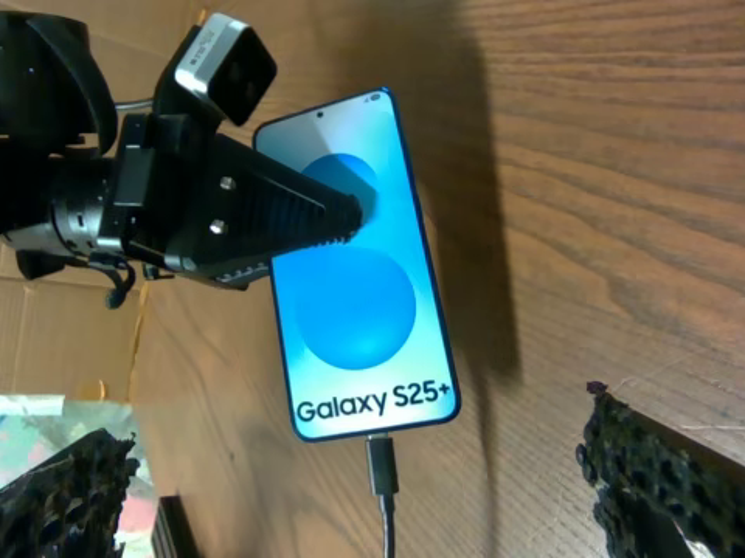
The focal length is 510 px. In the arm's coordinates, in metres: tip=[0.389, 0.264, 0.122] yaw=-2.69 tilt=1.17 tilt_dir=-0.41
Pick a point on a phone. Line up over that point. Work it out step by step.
Phone: pixel (363, 341)
Going straight down, the gripper lands at: (671, 460)
Error right in the image ≈ -0.088 m
Error up in the image ≈ 0.048 m
Image right, in the arm's axes = (cos(yaw), sin(yaw)) = (cos(-2.69), sin(-2.69)) = (-0.900, -0.436)
Image up, in the arm's axes = (-sin(yaw), cos(yaw)) = (0.436, -0.900)
Move = error right * image right + error up * image up = -0.088 * (-0.900, -0.436) + 0.048 * (0.436, -0.900) = (0.100, -0.005) m
New position = tip + move = (0.389, 0.264) + (0.100, -0.005) = (0.489, 0.259) m
Length of the move = sqrt(0.100^2 + (-0.005)^2) = 0.100 m
Lined up before the move (within 0.02 m)? 0.100 >= 0.02, so no
